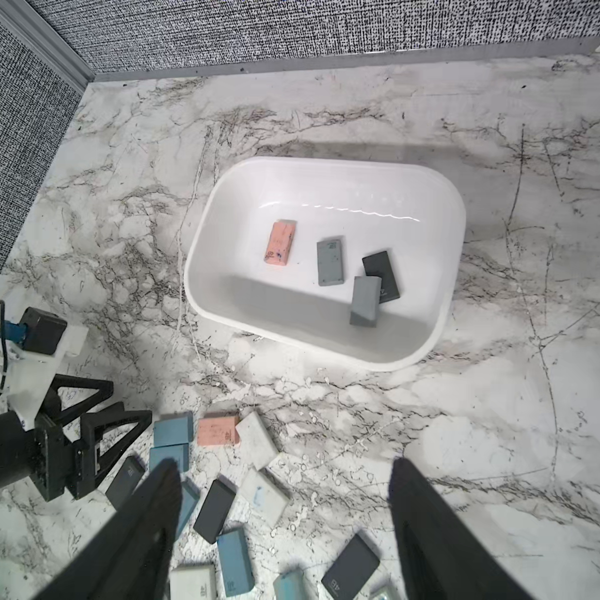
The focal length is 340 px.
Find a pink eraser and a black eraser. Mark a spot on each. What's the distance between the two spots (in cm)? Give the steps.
Pink eraser: at (283, 230), depth ≈ 38.0 cm
Black eraser: at (376, 263), depth ≈ 33.0 cm
Difference across the image ≈ 10.0 cm
Depth difference = 38.0 - 33.0 = 5.0 cm
Distance = √(difference across the image² + depth difference²) = √(10.0² + 5.0²) = 11.2 cm
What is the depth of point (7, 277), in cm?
56.8
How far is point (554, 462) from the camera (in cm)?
25.0
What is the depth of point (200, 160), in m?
0.483
